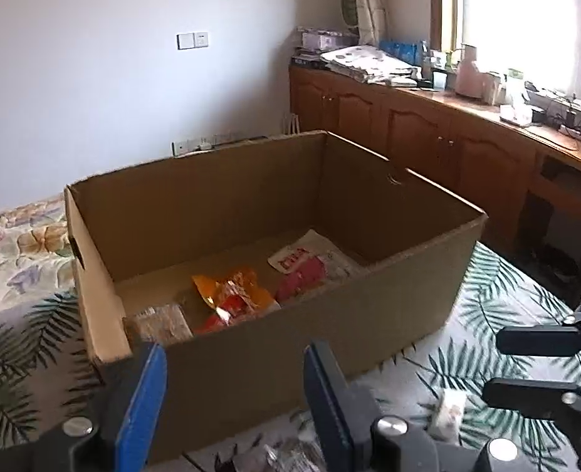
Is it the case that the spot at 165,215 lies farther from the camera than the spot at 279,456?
Yes.
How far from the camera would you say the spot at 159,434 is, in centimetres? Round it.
21cm.
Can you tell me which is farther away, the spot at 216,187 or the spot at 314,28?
The spot at 314,28.
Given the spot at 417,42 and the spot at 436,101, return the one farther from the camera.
The spot at 417,42.
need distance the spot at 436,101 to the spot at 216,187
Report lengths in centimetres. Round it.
132cm.
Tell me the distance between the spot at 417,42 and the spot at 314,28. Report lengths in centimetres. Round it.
69cm.
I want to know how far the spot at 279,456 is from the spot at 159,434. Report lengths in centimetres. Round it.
8cm.
